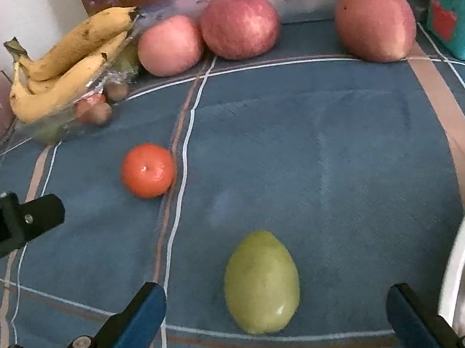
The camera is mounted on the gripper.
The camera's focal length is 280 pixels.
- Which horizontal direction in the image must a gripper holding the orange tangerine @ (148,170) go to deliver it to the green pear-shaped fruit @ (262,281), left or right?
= right
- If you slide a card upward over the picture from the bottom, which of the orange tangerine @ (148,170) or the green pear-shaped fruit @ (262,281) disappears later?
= the orange tangerine
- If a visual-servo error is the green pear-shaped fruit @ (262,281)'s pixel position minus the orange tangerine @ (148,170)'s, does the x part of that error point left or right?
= right
